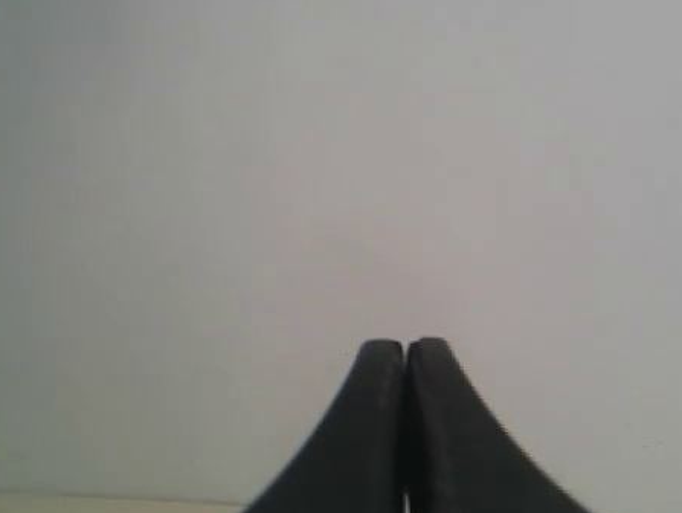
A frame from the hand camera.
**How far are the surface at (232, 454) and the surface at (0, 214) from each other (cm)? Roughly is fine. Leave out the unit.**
33

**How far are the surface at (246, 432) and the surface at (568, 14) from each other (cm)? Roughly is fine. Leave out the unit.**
50

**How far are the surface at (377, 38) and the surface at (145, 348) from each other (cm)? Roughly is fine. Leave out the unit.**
39

